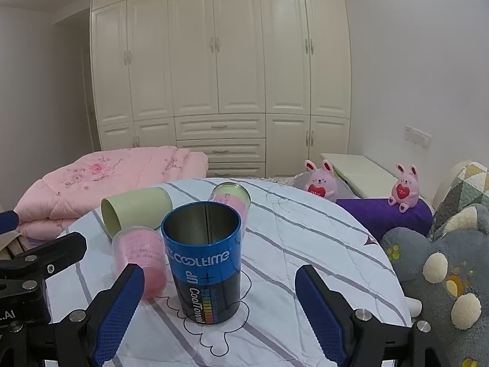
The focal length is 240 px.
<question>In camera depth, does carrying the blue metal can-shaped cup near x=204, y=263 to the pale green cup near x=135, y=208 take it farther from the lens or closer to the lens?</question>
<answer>farther</answer>
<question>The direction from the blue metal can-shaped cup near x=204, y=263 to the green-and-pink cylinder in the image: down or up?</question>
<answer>up</answer>
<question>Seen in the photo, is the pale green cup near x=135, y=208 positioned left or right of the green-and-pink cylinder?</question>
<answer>left</answer>
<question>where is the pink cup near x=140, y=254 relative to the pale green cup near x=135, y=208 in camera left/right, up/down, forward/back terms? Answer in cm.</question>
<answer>right: 4.0 cm, down: 4.9 cm and back: 9.3 cm</answer>
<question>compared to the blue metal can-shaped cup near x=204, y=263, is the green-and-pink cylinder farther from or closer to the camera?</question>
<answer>farther</answer>
